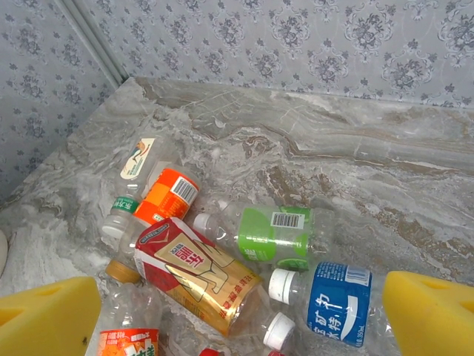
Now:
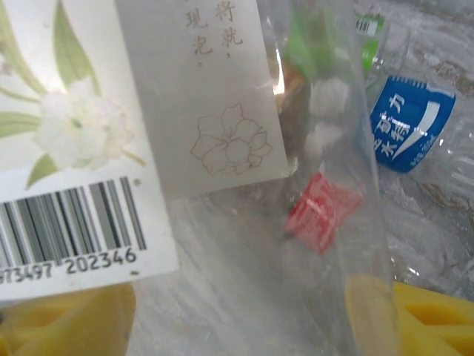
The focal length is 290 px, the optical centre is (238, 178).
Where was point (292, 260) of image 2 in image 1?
out of view
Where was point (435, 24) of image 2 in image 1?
[366, 175]
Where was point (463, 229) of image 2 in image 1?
out of view
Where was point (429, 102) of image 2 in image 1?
[348, 297]
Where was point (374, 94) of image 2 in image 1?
[307, 292]
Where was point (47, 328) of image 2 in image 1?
on the gripper
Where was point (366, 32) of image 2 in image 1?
[295, 229]
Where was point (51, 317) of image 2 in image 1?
on the gripper
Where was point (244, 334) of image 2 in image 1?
out of view
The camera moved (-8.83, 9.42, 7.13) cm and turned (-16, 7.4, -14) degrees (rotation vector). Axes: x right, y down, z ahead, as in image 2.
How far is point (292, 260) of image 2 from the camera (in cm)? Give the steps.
In image 1: out of view, so can't triangulate
Depth: about 21.7 cm
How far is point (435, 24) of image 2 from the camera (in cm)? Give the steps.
In image 1: (366, 175)
Lens distortion: small
Corrected for the turn = (366, 175) rotated by (16, -7.4, 14) degrees = (333, 121)
Parallax in x = 333 - 435 = -102 px
Pixels from centre = 333 - 238 = 95 px
Depth = (focal length * move right - pixels from centre * move ahead) / parallax = (290 * (-8.83) - 95 * 7.13) / (-102) = (-2560.7 - 677.35) / (-102) = -3238.05 / (-102) = 31.7 cm
